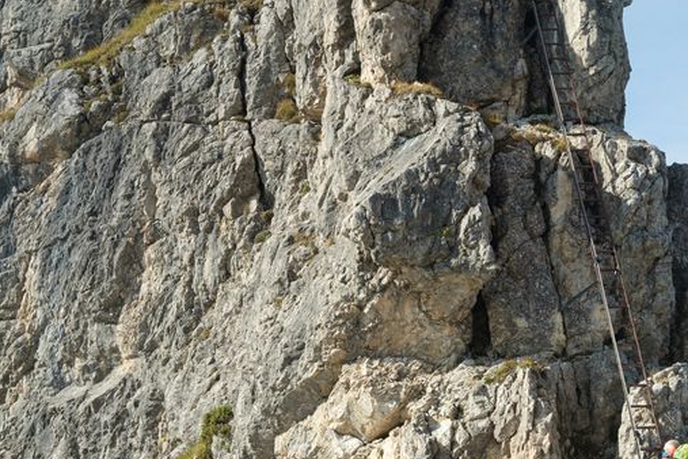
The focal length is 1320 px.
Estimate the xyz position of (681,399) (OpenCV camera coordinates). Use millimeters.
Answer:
(6723, 3388, 26466)

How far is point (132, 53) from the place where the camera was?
39.3m

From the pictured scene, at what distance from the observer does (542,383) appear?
26.8 metres

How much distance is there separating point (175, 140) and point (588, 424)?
1499 cm

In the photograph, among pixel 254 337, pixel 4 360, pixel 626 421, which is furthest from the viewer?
pixel 4 360

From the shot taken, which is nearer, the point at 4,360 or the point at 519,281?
the point at 519,281

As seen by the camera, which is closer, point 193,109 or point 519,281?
point 519,281

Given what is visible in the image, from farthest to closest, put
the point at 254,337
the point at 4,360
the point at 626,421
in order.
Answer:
the point at 4,360 → the point at 254,337 → the point at 626,421

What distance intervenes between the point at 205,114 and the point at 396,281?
1051 cm

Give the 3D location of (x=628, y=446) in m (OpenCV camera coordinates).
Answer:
(5.51, 4.19, 25.72)

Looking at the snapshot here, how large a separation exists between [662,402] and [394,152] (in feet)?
26.5

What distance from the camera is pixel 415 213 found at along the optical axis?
28.0m

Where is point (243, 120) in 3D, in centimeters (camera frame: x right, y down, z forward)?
(-271, -295, 3573)

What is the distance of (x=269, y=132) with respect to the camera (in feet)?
115

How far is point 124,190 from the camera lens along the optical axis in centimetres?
3706

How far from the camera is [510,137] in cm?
2978

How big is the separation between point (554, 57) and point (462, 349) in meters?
8.53

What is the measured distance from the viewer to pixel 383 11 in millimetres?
31957

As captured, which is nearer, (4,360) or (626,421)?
(626,421)

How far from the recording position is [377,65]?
104 ft

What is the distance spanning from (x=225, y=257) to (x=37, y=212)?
731 centimetres

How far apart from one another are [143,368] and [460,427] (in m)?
11.3

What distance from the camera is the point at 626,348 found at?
27965 millimetres
